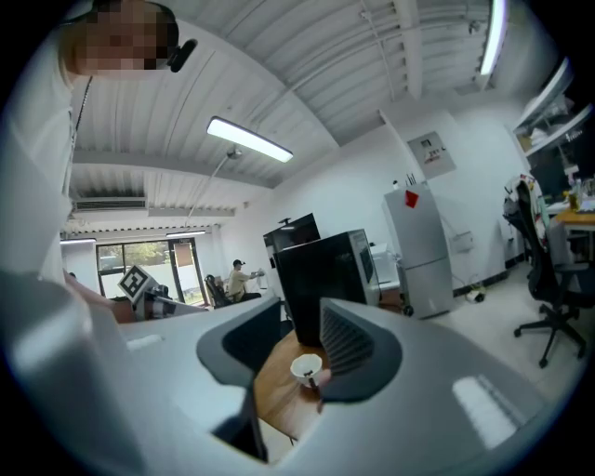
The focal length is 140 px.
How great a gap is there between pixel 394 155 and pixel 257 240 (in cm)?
327.6

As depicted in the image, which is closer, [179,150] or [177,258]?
[179,150]

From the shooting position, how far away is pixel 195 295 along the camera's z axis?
12.915 feet

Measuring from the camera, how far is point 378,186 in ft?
5.91

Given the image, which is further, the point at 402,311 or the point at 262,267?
the point at 262,267

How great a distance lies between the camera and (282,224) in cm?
289.2

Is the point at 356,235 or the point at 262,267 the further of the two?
the point at 262,267

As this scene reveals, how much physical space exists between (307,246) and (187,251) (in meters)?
5.38

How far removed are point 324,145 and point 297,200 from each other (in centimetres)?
113.0

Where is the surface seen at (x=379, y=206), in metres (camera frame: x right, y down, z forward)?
(1.136, -0.368, 1.814)

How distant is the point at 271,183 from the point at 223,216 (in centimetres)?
179.8

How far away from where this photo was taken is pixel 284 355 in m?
0.53

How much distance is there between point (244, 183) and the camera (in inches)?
97.14

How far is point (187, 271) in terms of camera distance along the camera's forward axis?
3941 mm

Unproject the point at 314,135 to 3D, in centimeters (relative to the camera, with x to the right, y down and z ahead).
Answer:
(22.7, -151.8, 190.7)

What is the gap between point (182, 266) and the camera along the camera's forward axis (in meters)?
3.84

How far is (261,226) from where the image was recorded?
10.762 feet
